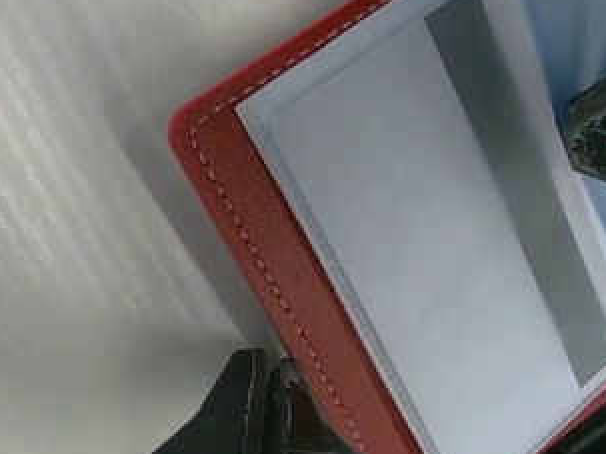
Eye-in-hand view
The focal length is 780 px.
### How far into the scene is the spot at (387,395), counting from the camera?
5.9 inches

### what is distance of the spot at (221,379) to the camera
5.0 inches

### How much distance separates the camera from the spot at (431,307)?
5.9 inches

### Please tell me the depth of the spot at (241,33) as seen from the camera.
5.4 inches

